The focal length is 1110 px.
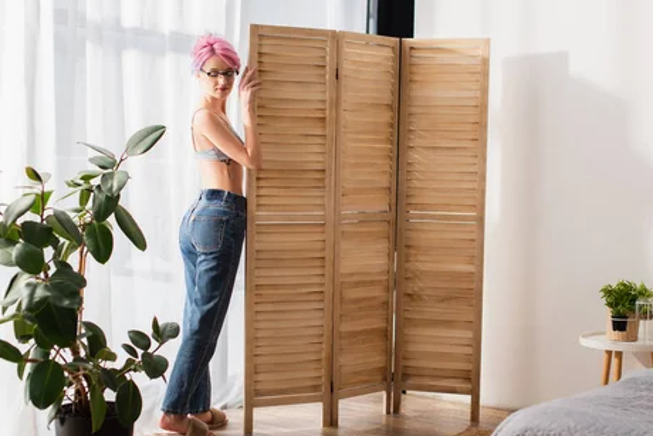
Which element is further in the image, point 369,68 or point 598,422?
point 369,68

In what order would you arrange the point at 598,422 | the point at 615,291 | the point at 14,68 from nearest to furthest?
the point at 598,422, the point at 14,68, the point at 615,291

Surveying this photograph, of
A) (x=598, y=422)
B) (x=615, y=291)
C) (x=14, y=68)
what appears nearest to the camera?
(x=598, y=422)

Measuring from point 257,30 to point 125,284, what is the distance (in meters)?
1.14

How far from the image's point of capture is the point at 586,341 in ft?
15.1

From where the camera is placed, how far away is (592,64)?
16.2 ft

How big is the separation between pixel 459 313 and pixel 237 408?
1.12 metres

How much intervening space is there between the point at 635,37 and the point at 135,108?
2.16 metres

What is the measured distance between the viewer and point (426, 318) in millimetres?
4913

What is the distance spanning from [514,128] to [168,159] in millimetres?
1602

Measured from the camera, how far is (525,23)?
201 inches

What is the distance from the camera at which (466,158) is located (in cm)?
482

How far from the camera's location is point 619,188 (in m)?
4.88

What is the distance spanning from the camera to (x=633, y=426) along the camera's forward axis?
2.94 meters

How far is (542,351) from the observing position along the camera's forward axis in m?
5.10

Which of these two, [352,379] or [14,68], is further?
[352,379]

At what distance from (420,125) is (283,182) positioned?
2.41ft

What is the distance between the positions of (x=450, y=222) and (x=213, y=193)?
42.6 inches

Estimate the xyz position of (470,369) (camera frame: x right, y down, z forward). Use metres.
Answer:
(0.63, 0.67, 4.86)

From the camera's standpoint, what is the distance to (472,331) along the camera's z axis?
4856 mm

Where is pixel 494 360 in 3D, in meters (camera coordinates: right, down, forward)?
(0.80, 0.67, 5.23)

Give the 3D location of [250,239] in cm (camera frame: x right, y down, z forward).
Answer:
(-31, 9, 449)

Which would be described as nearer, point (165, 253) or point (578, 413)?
point (578, 413)
